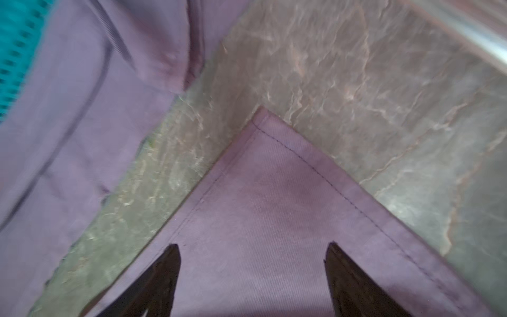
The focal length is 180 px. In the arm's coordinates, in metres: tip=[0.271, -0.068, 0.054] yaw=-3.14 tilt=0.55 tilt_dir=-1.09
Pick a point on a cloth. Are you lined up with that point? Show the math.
Cloth: at (254, 227)
Going straight down, the gripper lands at: (267, 225)
Offset right in the picture ≈ -0.011 m
Offset up in the picture ≈ -0.002 m
Picture right, in the arm's axes = (cos(yaw), sin(yaw)) = (cos(-3.14), sin(-3.14)) = (-1.000, -0.002)
Picture up, in the arm's axes = (-sin(yaw), cos(yaw)) = (0.002, -1.000)
Move = offset right × picture right + offset up × picture up = -0.011 × (-1.000, -0.002) + (-0.002) × (0.002, -1.000) = (0.011, 0.002) m
Goal = tip + move = (0.271, -0.068) + (0.011, 0.002) = (0.282, -0.066) m
Distance to move = √(0.011² + 0.002²) = 0.011 m
Lined up (within 0.02 m)? 0.011 < 0.02, so yes
